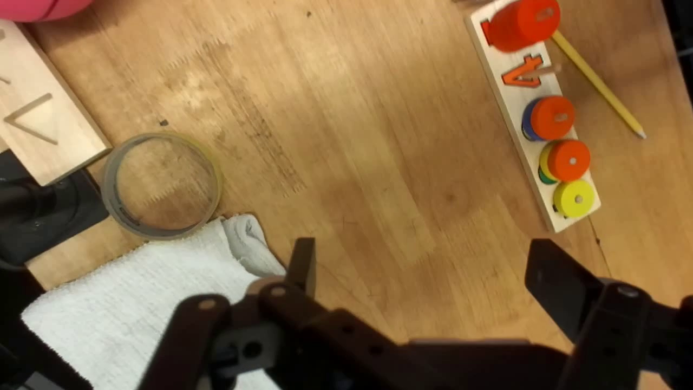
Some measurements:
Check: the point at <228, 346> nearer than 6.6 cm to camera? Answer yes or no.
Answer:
No.
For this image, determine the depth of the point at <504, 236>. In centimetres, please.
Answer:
38.5 cm.
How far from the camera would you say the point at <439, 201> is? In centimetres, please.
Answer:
36.5 cm.
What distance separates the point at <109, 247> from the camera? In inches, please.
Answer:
12.5 in.
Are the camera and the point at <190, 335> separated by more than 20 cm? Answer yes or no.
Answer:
No.
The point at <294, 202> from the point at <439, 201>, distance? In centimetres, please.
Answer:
13.2 cm.
